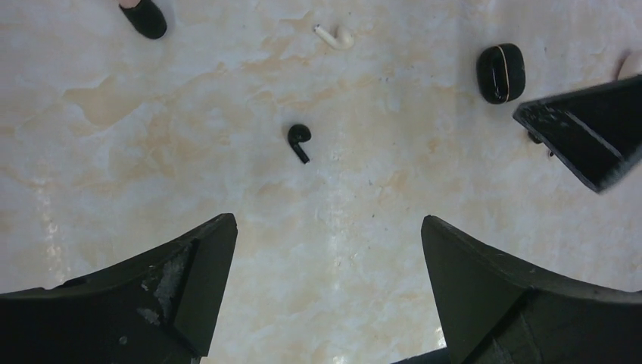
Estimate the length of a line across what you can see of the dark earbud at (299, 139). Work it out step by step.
Real size ≈ 2.6 cm
Edges: (299, 124), (299, 158)
Size in pixels = 158 - 124 = 34 px
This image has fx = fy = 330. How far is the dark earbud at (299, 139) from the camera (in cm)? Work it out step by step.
Depth = focal length * real size / size in pixels = 330 * 2.6 / 34 = 25.2 cm
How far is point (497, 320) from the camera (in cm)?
8.1
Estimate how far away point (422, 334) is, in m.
0.32
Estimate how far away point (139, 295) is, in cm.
7.4
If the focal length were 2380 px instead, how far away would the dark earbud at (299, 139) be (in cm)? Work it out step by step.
Depth = focal length * real size / size in pixels = 2380 * 2.6 / 34 = 182.0 cm
